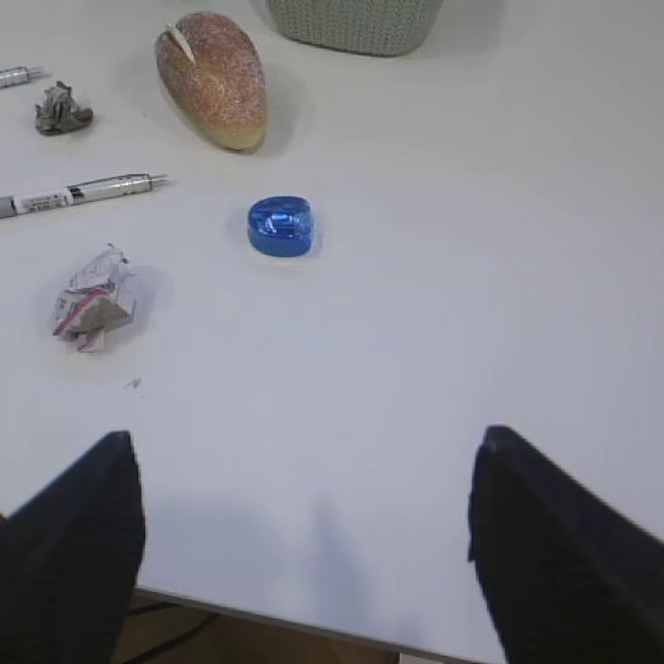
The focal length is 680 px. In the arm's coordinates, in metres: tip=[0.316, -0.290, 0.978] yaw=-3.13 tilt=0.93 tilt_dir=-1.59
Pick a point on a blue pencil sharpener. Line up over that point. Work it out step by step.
Blue pencil sharpener: pixel (281, 220)
Where the gripper would land: (278, 588)
Offset right in the image ~ 0.002 m
Offset up in the image ~ 0.203 m
Image right, in the arm's axes = (cos(yaw), sin(yaw)) = (cos(-3.13), sin(-3.13)) = (-1.000, -0.012)
Image up, in the arm's axes = (-sin(yaw), cos(yaw)) = (0.012, -1.000)
Move = offset right * image right + offset up * image up = 0.002 * (-1.000, -0.012) + 0.203 * (0.012, -1.000) = (0.000, -0.203) m
Goal = tip + move = (0.316, -0.290) + (0.000, -0.203) = (0.316, -0.493) m
Length of the move = sqrt(0.000**2 + (-0.203)**2) = 0.203 m
Lined up already (within 0.02 m)? 0.203 >= 0.02, so no
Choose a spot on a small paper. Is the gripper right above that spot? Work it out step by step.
Small paper: pixel (96, 303)
Where the gripper would land: (278, 588)
Offset right in the image ~ -0.095 m
Offset up in the image ~ 0.138 m
Image right, in the arm's axes = (cos(yaw), sin(yaw)) = (cos(-3.13), sin(-3.13)) = (-1.000, -0.012)
Image up, in the arm's axes = (-sin(yaw), cos(yaw)) = (0.012, -1.000)
Move = offset right * image right + offset up * image up = -0.095 * (-1.000, -0.012) + 0.138 * (0.012, -1.000) = (0.097, -0.137) m
Goal = tip + move = (0.316, -0.290) + (0.097, -0.137) = (0.413, -0.427) m
Length of the move = sqrt(0.097**2 + (-0.137)**2) = 0.168 m
Lined up (within 0.02 m)? 0.168 >= 0.02, so no
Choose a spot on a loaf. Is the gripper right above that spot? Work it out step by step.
Loaf: pixel (206, 58)
Where the gripper would land: (278, 588)
Offset right in the image ~ -0.046 m
Offset up in the image ~ 0.317 m
Image right, in the arm's axes = (cos(yaw), sin(yaw)) = (cos(-3.13), sin(-3.13)) = (-1.000, -0.012)
Image up, in the arm's axes = (-sin(yaw), cos(yaw)) = (0.012, -1.000)
Move = offset right * image right + offset up * image up = -0.046 * (-1.000, -0.012) + 0.317 * (0.012, -1.000) = (0.050, -0.316) m
Goal = tip + move = (0.316, -0.290) + (0.050, -0.316) = (0.366, -0.606) m
Length of the move = sqrt(0.050**2 + (-0.316)**2) = 0.320 m
Lined up (within 0.02 m)? 0.320 >= 0.02, so no
